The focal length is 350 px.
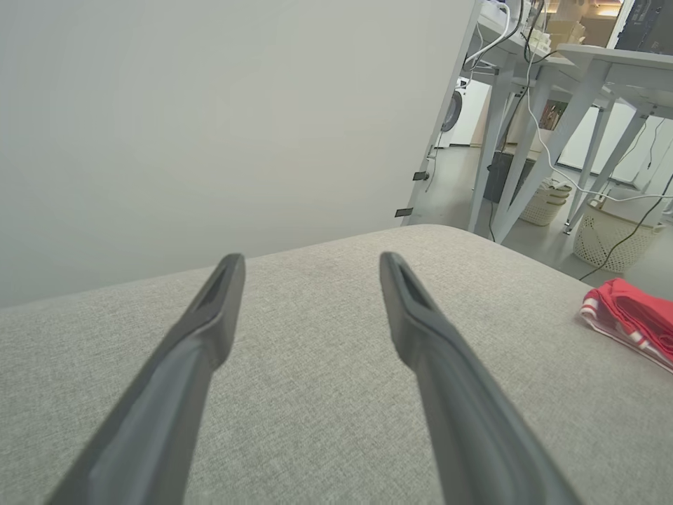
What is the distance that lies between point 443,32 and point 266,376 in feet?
2.349

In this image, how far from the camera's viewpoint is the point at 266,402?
0.637 feet

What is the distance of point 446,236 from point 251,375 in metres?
0.423

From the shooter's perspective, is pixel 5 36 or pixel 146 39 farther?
pixel 146 39

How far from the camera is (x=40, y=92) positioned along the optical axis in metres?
0.318

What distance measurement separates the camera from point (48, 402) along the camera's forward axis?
160mm

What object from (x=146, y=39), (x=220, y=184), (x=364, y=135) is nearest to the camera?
(x=146, y=39)

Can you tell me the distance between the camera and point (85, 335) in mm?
209

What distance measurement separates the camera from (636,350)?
0.358 metres

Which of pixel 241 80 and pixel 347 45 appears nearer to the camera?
pixel 241 80

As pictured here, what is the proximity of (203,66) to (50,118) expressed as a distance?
19.0 cm

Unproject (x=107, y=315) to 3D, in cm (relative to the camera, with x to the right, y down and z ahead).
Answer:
(-16.8, 4.7, 23.4)

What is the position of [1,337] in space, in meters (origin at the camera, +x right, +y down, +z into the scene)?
(-0.215, 0.056, 0.192)

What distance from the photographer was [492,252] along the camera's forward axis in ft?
1.731

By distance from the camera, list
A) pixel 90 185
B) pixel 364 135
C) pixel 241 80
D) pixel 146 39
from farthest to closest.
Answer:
pixel 364 135 > pixel 241 80 > pixel 90 185 > pixel 146 39

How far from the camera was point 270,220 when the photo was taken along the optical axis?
61.0 centimetres

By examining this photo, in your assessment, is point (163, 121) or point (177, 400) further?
point (163, 121)

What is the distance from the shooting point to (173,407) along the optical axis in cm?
6.0

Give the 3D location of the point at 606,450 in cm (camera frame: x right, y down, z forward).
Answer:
(17.1, 12.6, 23.2)

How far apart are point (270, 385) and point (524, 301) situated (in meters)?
0.309

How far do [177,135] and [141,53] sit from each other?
0.104 meters

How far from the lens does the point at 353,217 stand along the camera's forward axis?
75.4 cm

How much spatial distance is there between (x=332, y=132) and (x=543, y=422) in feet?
1.676
